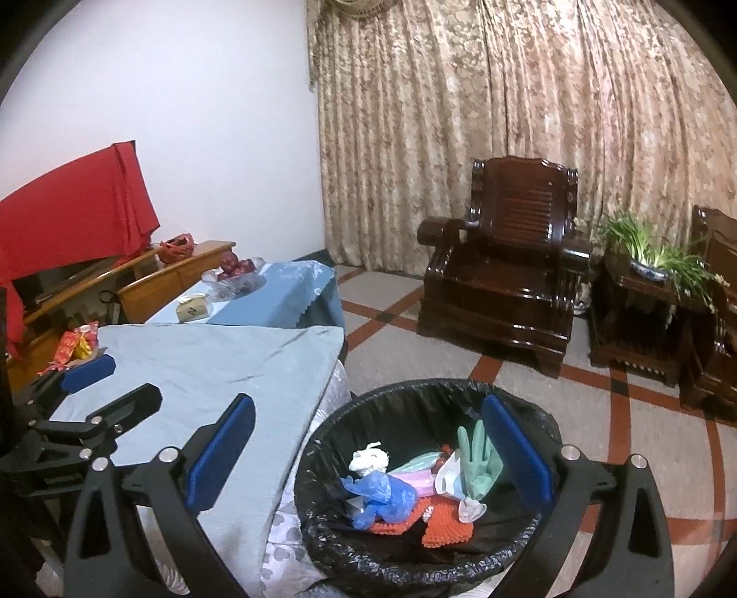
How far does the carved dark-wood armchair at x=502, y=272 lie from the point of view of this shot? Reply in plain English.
Somewhere near 4.6 feet.
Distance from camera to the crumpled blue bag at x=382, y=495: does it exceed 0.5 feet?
Yes
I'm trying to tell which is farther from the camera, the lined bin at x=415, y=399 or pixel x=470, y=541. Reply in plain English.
The lined bin at x=415, y=399 is more distant.
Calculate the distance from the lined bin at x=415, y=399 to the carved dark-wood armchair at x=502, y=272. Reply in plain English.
~3.9 feet
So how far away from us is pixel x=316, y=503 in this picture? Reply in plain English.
0.9 feet from the camera.
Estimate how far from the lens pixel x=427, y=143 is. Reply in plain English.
It's about 6.2 feet away.
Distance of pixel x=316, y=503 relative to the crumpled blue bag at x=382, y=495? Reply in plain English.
My estimate is 0.3 feet.
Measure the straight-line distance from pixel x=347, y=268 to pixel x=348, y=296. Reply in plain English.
Around 2.3 feet, point to point.
